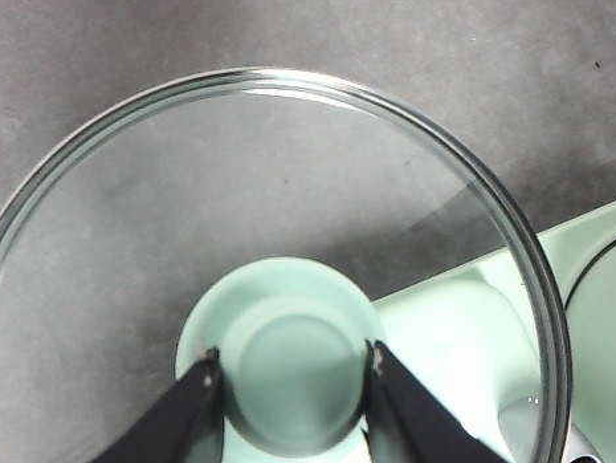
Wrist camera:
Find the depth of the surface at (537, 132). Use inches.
15.5 inches
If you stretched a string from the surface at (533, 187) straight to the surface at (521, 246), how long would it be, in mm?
242 millimetres
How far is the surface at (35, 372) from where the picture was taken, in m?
0.335 metres
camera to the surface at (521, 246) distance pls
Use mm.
164 millimetres
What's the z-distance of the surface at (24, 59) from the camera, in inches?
14.1 inches
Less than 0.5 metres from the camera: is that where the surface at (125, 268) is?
Yes
